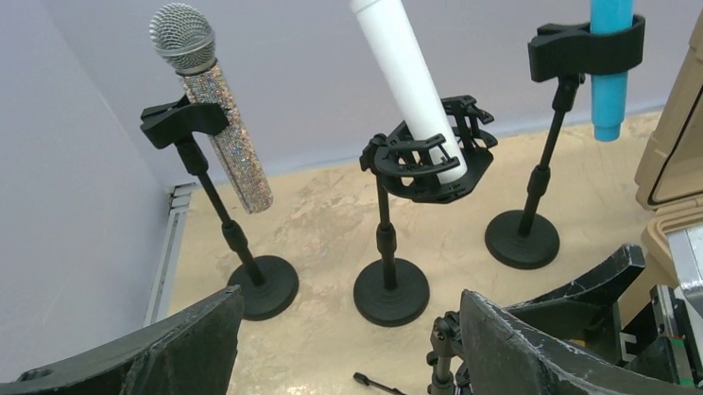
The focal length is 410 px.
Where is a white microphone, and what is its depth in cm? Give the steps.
Location: (410, 85)
Edge pixels: (392, 95), (431, 76)
Size in pixels = sqrt((431 - 392)^2 + (95 - 76)^2) = 43 px
Real size: about 3.3 cm
Depth = focal length * real size / size in pixels = 410 * 3.3 / 43 = 31.5 cm
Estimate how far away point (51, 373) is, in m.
0.073
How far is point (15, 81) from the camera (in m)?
0.488
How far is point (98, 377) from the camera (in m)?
0.070
